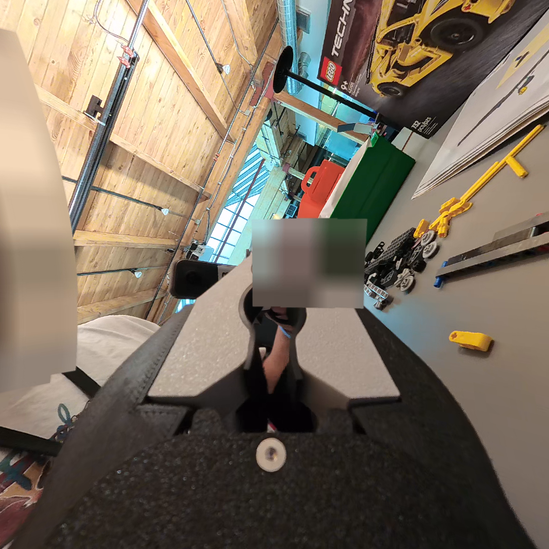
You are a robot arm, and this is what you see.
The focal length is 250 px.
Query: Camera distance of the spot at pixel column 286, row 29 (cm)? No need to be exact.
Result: 404 centimeters
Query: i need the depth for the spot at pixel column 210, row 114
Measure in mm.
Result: 4369 millimeters
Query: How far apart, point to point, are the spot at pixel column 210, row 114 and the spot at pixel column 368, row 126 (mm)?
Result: 2680 millimeters
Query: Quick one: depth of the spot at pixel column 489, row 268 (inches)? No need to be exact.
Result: 7 inches
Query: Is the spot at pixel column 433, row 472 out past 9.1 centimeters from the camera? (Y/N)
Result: N
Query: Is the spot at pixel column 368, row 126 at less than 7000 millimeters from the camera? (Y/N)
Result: Y
